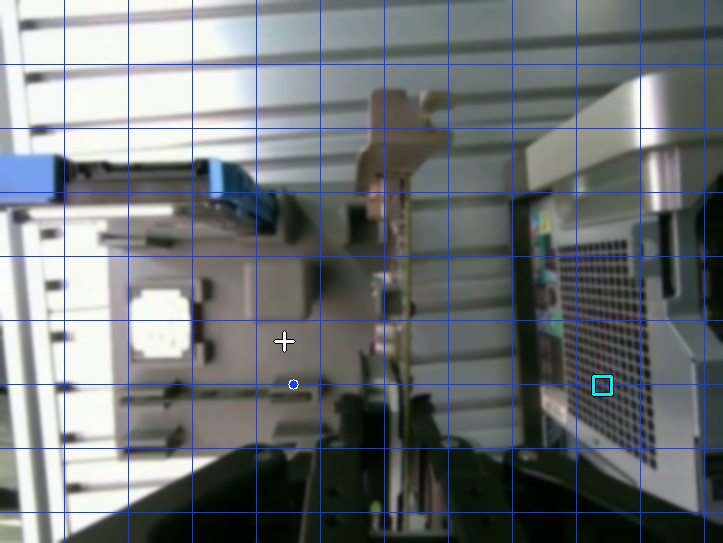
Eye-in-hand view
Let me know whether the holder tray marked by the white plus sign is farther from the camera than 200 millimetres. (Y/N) Y
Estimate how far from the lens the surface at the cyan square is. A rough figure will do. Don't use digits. two hundred forty-eight millimetres
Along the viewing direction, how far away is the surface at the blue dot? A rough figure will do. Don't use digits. three hundred twenty-six millimetres
